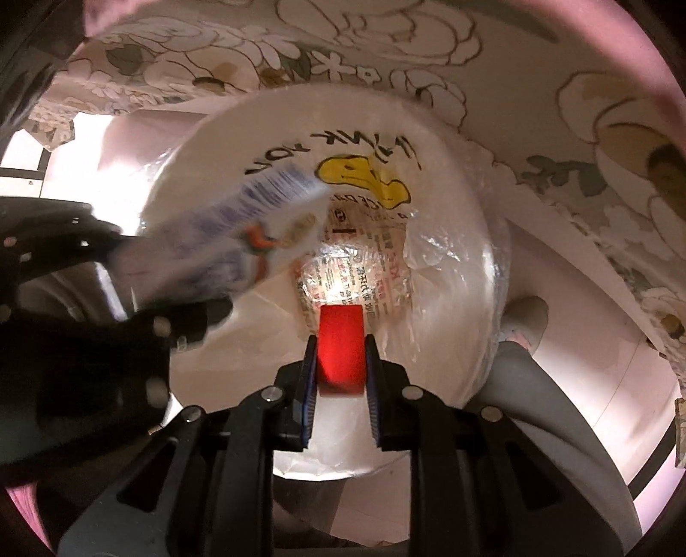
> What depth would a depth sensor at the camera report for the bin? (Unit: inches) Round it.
approximately 4 in
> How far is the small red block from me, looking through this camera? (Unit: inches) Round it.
approximately 4 in
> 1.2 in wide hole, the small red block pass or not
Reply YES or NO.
YES
